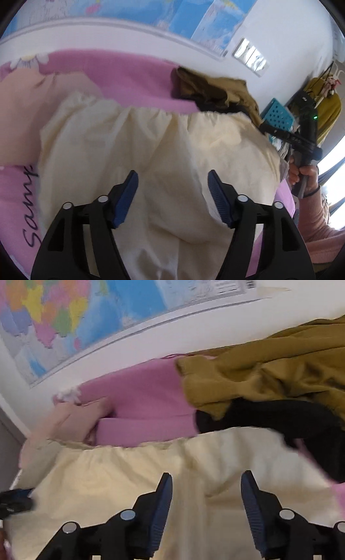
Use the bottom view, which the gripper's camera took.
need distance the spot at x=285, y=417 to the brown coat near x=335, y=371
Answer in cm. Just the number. 8.2
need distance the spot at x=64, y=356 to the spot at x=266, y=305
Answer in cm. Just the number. 53.4
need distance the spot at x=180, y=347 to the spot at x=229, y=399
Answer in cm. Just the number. 20.3
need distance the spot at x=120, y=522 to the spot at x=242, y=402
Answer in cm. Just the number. 16.5
